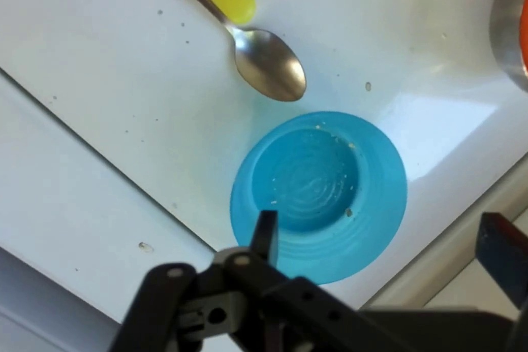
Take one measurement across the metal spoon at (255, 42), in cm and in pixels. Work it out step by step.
True span ≈ 2.8 cm
Endpoints: (235, 62), (267, 31)
Span in the image = √((267 − 235)² + (62 − 31)²) = 45 px
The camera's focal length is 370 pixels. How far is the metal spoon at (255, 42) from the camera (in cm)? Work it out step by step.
Depth = focal length × true span ÷ span in the image = 370 × 2.8 ÷ 45 = 23.0 cm
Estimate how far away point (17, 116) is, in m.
0.222
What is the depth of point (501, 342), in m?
0.084
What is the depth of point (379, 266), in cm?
32.9
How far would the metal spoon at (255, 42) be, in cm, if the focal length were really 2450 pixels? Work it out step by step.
Depth = focal length × true span ÷ span in the image = 2450 × 2.8 ÷ 45 = 152.4 cm
